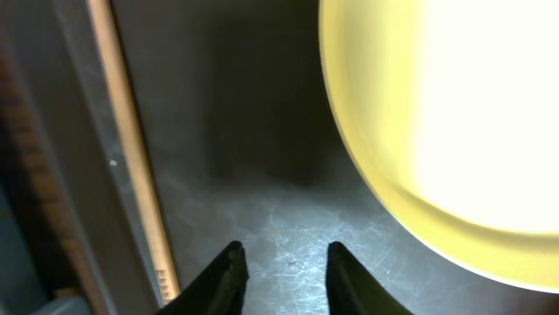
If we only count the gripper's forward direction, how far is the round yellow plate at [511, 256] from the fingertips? 8 mm.
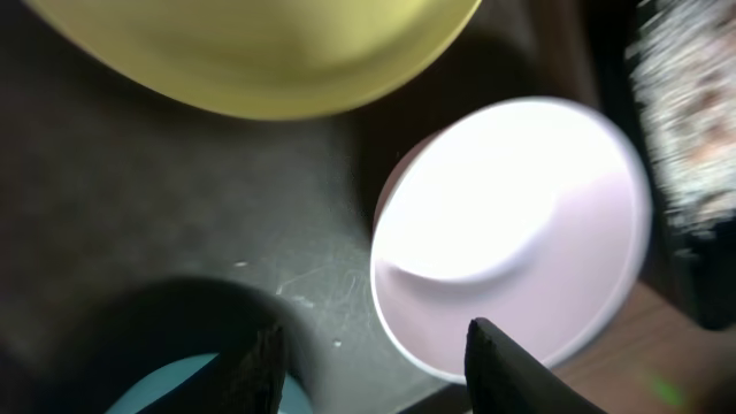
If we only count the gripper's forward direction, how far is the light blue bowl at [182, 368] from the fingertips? 56 mm.
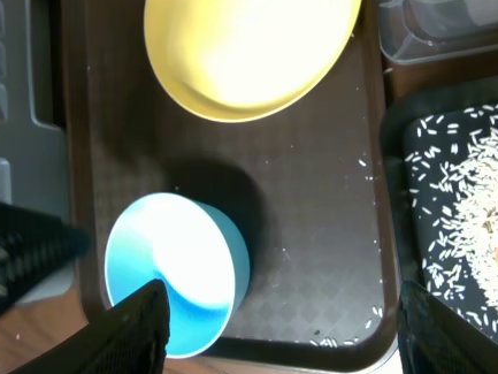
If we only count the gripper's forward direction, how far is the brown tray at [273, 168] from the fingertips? 193 mm.
